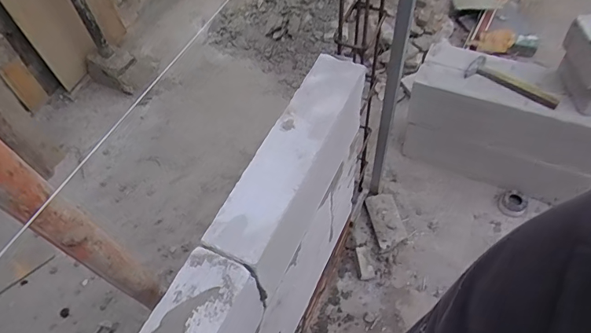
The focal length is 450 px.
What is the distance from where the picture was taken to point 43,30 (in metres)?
1.763

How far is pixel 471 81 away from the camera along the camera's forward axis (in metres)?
1.354

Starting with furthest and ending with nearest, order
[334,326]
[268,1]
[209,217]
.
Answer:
1. [268,1]
2. [209,217]
3. [334,326]

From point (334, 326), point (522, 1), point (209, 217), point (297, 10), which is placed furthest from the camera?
point (297, 10)

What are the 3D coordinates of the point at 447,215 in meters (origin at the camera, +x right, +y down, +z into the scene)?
(0.529, 0.171, 1.556)

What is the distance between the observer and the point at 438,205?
5.172 ft

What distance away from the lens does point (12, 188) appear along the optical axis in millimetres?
408

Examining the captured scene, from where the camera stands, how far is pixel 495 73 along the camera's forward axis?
139.7cm

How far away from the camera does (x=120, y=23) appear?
7.280 ft

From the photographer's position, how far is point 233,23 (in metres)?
2.264

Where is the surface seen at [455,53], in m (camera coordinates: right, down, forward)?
(0.498, -0.354, 1.393)

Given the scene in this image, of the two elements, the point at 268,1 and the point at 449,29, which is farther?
the point at 268,1

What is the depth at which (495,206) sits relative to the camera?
1.537 meters

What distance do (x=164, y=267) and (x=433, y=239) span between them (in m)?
0.930

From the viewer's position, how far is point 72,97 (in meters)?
2.005

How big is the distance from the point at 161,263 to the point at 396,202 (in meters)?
0.850

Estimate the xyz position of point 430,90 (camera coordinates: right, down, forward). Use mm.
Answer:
(434, -244, 1441)

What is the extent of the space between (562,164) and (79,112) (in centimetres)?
194.5

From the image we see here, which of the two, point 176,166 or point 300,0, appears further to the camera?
point 300,0

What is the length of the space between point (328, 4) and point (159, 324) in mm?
1796

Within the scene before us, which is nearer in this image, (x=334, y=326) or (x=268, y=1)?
(x=334, y=326)

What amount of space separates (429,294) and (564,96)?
27.86 inches

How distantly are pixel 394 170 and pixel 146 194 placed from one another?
945 mm
